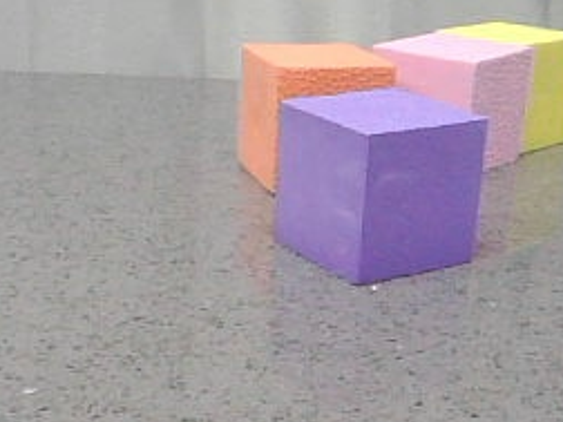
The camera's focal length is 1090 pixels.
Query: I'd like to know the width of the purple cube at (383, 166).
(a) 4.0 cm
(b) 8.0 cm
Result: b
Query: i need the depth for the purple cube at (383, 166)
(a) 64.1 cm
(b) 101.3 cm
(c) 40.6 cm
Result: c
